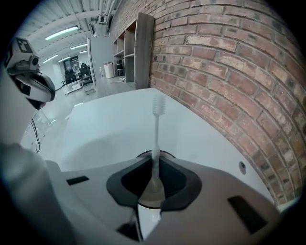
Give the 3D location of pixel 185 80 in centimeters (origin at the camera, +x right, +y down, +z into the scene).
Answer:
(15.8, -21.7, 33.3)

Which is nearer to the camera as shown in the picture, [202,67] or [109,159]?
[109,159]

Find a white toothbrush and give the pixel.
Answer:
(157, 109)

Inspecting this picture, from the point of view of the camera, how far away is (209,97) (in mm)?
267

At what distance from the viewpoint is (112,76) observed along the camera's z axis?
2.861ft

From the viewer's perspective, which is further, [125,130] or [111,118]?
[111,118]

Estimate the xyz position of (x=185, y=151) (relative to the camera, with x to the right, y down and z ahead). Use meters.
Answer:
(0.093, 0.091, 0.206)

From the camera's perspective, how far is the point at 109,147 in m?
0.192

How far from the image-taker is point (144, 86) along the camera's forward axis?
23.32 inches

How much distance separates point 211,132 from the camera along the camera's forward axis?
26.9 cm

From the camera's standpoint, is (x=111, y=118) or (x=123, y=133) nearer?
(x=123, y=133)

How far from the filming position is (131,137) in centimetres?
22.5

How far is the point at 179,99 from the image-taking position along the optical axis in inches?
16.28

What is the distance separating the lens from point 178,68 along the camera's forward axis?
0.334 metres

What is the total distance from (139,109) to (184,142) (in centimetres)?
24.3

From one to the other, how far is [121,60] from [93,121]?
1.093 meters

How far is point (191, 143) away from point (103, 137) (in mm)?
296

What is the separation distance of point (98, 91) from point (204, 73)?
774 millimetres
